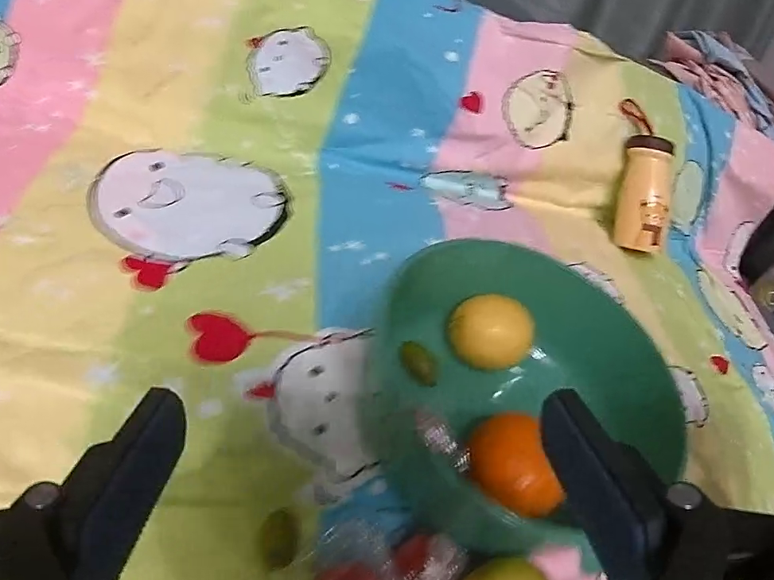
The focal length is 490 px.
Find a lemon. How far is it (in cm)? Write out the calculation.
Pixel: (491, 331)
Opposite edges: (490, 293), (490, 369)
Size in the image = 369 - 293 = 76 px
Actual size ≈ 5.2 cm
Distance from the camera = focal length · actual size / size in the image = 490 · 5.2 / 76 = 33.5 cm
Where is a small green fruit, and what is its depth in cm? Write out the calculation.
Pixel: (419, 361)
Opposite edges: (401, 345), (435, 379)
Size in the image = √((435 - 401)² + (379 - 345)²) = 48 px
Actual size ≈ 3.2 cm
Distance from the camera = focal length · actual size / size in the image = 490 · 3.2 / 48 = 32.7 cm
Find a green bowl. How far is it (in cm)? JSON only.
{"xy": [646, 347], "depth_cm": 29.5}
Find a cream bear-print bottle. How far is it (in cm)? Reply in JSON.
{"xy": [646, 200], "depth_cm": 50.5}
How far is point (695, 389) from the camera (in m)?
0.381
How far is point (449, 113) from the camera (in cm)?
49.3
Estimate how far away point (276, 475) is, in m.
0.238
